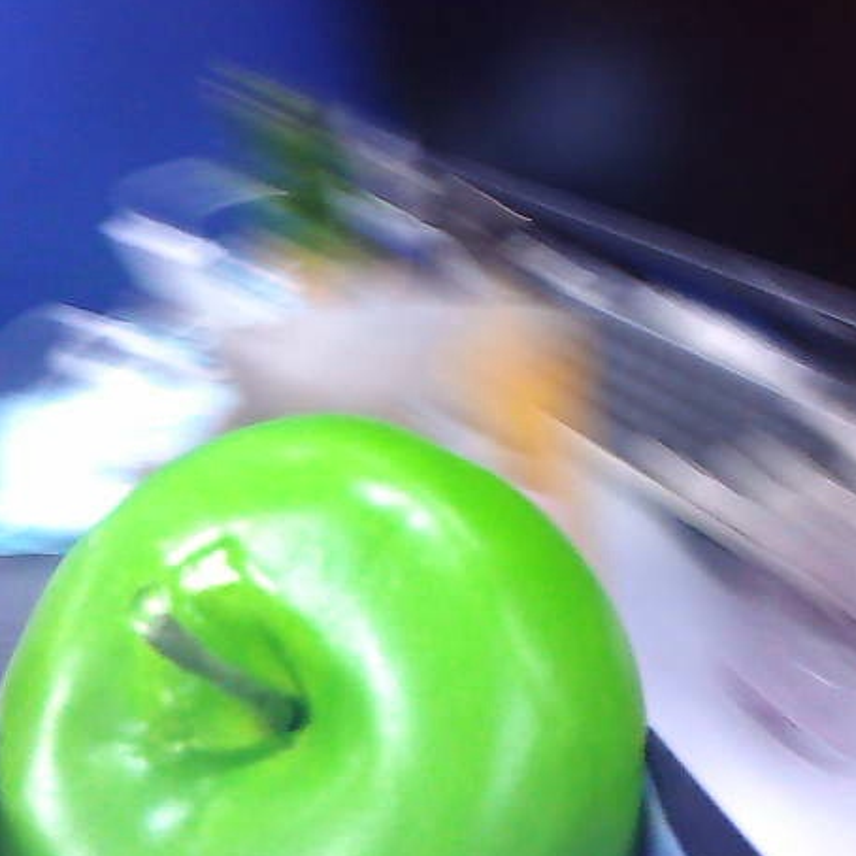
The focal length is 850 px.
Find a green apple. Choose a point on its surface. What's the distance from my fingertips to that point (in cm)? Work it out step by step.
Where the fingertips would meet: at (321, 745), depth ≈ 9.6 cm
Green apple: at (325, 662), depth ≈ 8.3 cm
Ahead = object depth - fingertip depth = 8.3 - 9.6 = -1.3 cm
Right of the fingertips ≈ 0.2 cm
Down from the fingertips ≈ -1.3 cm
Distance = √(ahead² + right² + down²) = √((-1.3)² + 0.2² + (-1.3)²) = 1.8 cm
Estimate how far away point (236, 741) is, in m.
0.084
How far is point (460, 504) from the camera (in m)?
0.092
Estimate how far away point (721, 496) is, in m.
0.522
